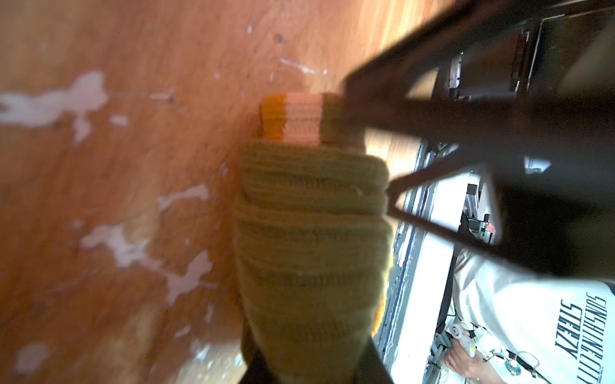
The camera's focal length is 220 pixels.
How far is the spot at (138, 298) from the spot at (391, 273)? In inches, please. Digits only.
9.3
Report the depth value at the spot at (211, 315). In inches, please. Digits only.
3.2
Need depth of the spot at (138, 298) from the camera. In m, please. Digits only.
0.064
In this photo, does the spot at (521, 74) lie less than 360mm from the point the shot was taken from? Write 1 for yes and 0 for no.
1
